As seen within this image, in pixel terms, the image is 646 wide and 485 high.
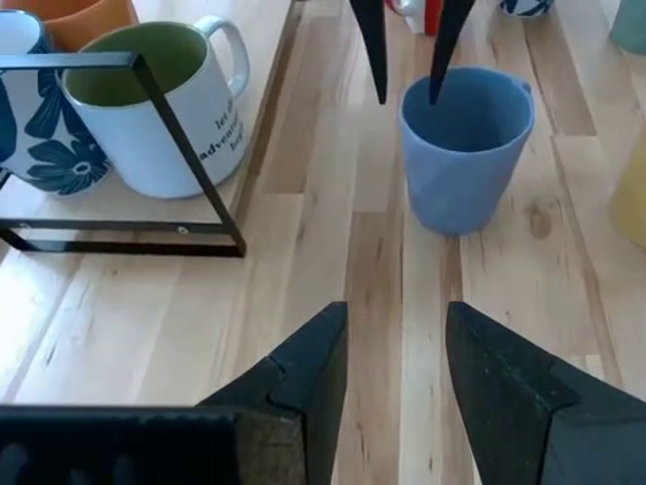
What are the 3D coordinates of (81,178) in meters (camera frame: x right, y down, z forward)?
(-0.179, -0.048, 0.341)

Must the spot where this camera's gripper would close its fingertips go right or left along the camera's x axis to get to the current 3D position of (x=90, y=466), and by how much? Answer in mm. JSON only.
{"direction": "left", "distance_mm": 40}

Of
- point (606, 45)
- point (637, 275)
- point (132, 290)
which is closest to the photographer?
point (637, 275)

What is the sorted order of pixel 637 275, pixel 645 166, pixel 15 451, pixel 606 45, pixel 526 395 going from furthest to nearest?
pixel 606 45, pixel 637 275, pixel 645 166, pixel 526 395, pixel 15 451

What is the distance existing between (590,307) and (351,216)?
193 mm

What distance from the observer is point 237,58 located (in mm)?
356

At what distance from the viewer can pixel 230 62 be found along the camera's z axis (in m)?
0.431

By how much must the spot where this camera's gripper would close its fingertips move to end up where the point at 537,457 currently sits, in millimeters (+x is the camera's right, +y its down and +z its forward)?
(11, 12, -47)

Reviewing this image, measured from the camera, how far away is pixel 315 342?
8.1 centimetres

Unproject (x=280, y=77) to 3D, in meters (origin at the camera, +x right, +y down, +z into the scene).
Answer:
(-0.045, -0.181, 0.487)

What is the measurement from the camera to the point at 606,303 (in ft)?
0.953

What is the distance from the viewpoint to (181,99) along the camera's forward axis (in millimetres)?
271

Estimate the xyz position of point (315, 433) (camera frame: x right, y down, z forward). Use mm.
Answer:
(-1, 28, 65)

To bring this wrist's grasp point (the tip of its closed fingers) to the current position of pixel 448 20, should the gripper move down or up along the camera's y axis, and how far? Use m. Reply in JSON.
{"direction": "up", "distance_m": 0.143}

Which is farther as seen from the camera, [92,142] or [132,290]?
[132,290]

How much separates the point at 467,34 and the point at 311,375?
523 millimetres

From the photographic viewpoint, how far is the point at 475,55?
1.526 ft

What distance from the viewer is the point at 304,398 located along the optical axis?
6.2 centimetres

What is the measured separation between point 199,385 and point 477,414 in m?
0.256

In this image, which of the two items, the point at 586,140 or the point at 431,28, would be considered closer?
the point at 586,140

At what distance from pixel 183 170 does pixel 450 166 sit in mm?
175

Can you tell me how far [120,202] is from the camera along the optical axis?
345 millimetres

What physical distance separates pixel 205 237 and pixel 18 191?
153mm

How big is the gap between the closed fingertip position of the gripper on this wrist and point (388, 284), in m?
0.220

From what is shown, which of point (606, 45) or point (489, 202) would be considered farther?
point (606, 45)

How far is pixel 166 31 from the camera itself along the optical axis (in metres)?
0.313

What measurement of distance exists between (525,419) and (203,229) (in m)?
0.292
